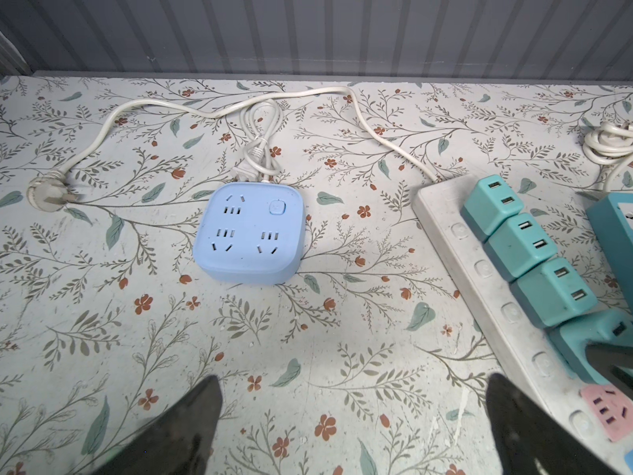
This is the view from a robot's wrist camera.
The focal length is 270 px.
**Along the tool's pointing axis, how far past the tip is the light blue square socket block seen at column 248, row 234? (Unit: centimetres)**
17.1 centimetres.

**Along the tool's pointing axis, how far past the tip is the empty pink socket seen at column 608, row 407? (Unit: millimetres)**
66 millimetres.

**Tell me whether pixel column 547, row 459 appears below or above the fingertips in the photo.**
Below.

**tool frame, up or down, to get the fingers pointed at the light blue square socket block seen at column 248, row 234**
Down.

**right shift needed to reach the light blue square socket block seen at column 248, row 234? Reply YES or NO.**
NO.

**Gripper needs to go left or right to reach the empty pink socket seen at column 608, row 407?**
Right.

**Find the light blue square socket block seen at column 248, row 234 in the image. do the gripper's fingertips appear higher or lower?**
Lower.

